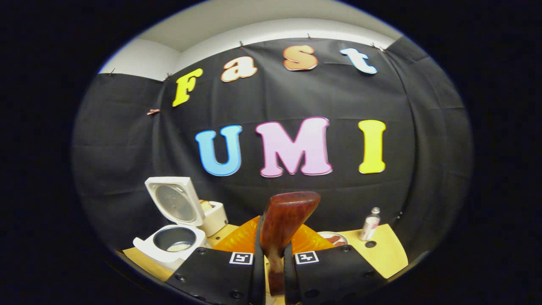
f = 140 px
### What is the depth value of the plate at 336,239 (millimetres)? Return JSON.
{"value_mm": 426}

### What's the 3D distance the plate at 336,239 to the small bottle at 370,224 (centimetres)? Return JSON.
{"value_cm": 16.3}

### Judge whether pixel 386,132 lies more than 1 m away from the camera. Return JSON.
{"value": false}

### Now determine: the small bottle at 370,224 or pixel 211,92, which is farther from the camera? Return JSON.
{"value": "pixel 211,92"}

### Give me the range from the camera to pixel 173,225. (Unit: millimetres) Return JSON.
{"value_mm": 396}

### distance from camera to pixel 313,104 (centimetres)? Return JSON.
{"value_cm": 62.7}

